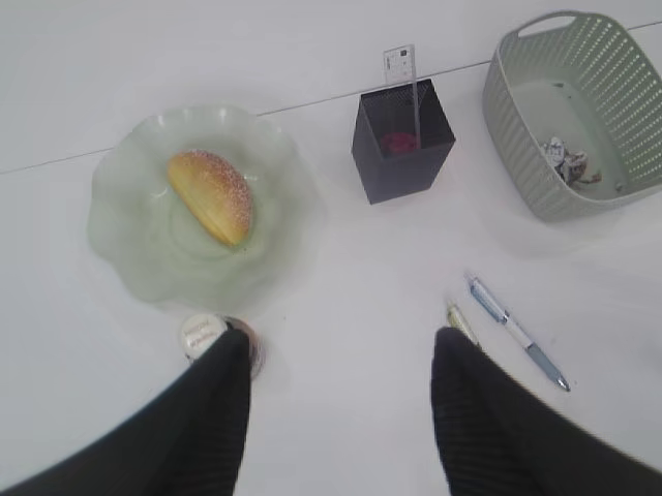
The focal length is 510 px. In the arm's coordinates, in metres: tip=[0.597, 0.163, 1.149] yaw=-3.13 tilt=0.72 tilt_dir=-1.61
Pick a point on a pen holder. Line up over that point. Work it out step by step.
Pen holder: pixel (394, 167)
Going straight down, the gripper lands at: (314, 403)
Error right in the image ≈ 0.070 m
Error up in the image ≈ 0.210 m
Image right, in the arm's axes = (cos(yaw), sin(yaw)) = (cos(-3.13), sin(-3.13)) = (-1.000, -0.012)
Image up, in the arm's axes = (-sin(yaw), cos(yaw)) = (0.012, -1.000)
Move = error right * image right + error up * image up = 0.070 * (-1.000, -0.012) + 0.210 * (0.012, -1.000) = (-0.067, -0.211) m
Target = tip + move = (0.597, 0.163) + (-0.067, -0.211) = (0.530, -0.048) m
Length of the move = sqrt((-0.067)^2 + (-0.211)^2) = 0.221 m
Lined up to begin with (within 0.02 m)? 0.221 >= 0.02, so no
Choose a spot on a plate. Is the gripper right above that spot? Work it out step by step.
Plate: pixel (143, 229)
Going straight down, the gripper lands at: (314, 403)
Error right in the image ≈ -0.179 m
Error up in the image ≈ 0.167 m
Image right, in the arm's axes = (cos(yaw), sin(yaw)) = (cos(-3.13), sin(-3.13)) = (-1.000, -0.012)
Image up, in the arm's axes = (-sin(yaw), cos(yaw)) = (0.012, -1.000)
Move = error right * image right + error up * image up = -0.179 * (-1.000, -0.012) + 0.167 * (0.012, -1.000) = (0.181, -0.165) m
Target = tip + move = (0.597, 0.163) + (0.181, -0.165) = (0.778, -0.002) m
Length of the move = sqrt(0.181^2 + (-0.165)^2) = 0.245 m
Lined up (within 0.02 m)? 0.245 >= 0.02, so no
